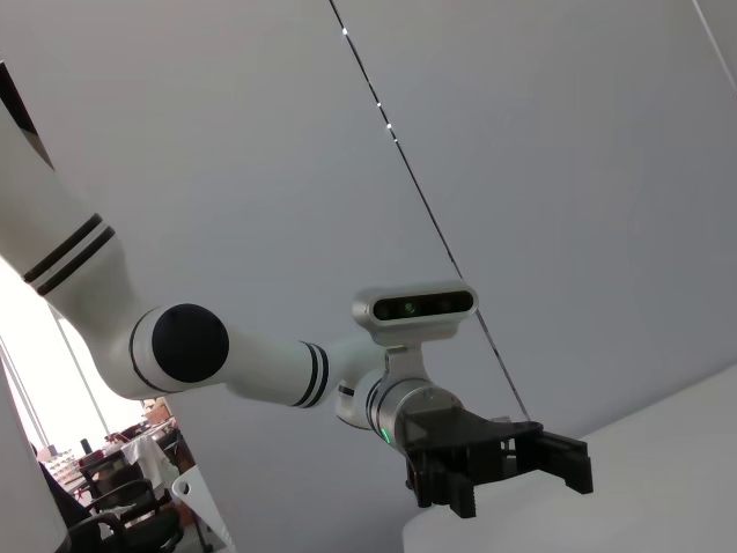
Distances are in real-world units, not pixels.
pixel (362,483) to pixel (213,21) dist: 0.608 metres
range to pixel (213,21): 0.872 metres
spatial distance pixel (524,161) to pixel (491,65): 0.125 metres
